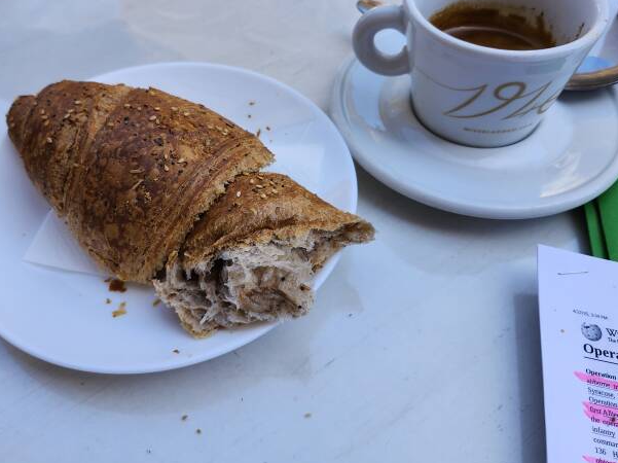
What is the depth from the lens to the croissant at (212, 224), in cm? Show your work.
Edge pixels: (21, 95), (304, 314)
Real size parallel to the image plane ≈ 14.9 cm
Apparent size = √((304 - 21)² + (314 - 95)²) = 358 px
Focal length ≈ 550 px
Distance from the camera = focal length × real size / apparent size = 550 × 14.9 / 358 = 22.9 cm
